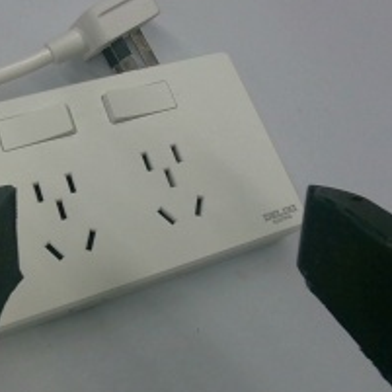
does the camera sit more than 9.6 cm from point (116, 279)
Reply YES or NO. YES.
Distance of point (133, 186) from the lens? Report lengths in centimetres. 16.2
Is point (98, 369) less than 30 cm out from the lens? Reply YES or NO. YES.
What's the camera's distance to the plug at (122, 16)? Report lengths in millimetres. 176
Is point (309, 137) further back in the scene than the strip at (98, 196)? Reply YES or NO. YES.
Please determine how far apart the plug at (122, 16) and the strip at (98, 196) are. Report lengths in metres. 0.079
